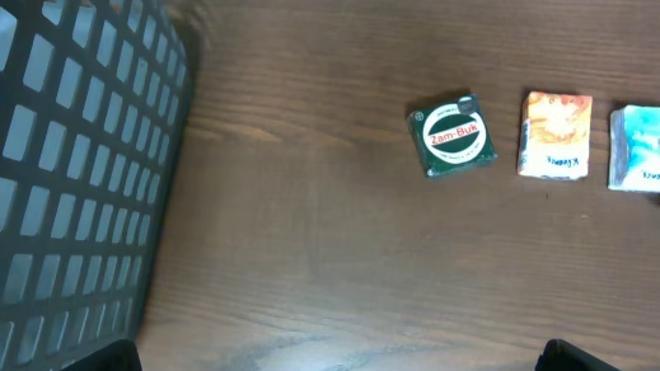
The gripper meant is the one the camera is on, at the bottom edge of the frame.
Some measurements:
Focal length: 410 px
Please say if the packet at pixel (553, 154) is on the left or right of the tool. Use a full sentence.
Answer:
The side of the gripper that the packet at pixel (553, 154) is on is the right.
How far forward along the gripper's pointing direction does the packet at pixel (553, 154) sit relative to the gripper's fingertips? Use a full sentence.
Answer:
The along-axis distance from the fingertips to the packet at pixel (553, 154) works out to 27.9 cm.
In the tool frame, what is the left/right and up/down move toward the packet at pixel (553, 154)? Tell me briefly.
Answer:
It's 19.3 cm to the right and 3.6 cm down.
